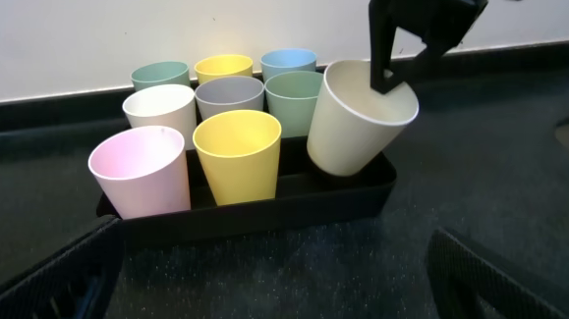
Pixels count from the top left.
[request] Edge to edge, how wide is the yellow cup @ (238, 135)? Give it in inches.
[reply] 2.6in
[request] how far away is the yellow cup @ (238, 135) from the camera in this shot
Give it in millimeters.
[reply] 309mm
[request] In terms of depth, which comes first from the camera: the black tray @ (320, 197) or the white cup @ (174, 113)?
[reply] the black tray
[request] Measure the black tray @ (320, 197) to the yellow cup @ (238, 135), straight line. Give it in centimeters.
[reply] 9.9cm
